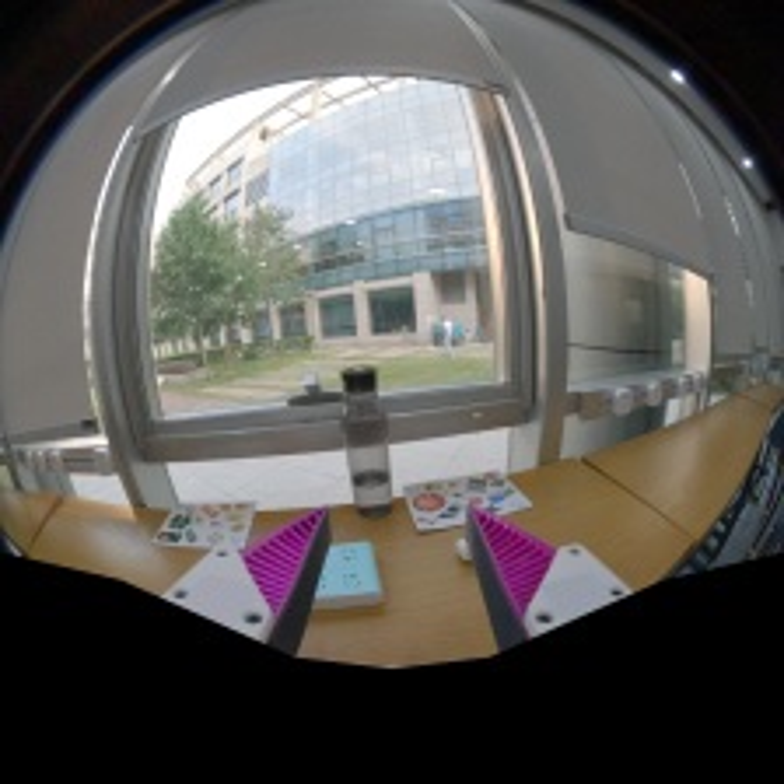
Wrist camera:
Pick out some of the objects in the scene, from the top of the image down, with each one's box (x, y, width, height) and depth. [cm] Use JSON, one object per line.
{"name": "clear water bottle", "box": [343, 368, 49, 150], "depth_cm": 45.6}
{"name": "small white object", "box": [304, 371, 18, 21], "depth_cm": 59.2}
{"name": "small white object", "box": [612, 388, 22, 28], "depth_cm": 65.2}
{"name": "sticker sheet", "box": [402, 472, 130, 60], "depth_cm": 52.8}
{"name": "sticker sheet", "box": [154, 500, 102, 50], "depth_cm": 44.8}
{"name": "small white object", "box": [161, 542, 112, 102], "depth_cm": 7.0}
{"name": "light blue box", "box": [312, 542, 73, 67], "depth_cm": 32.5}

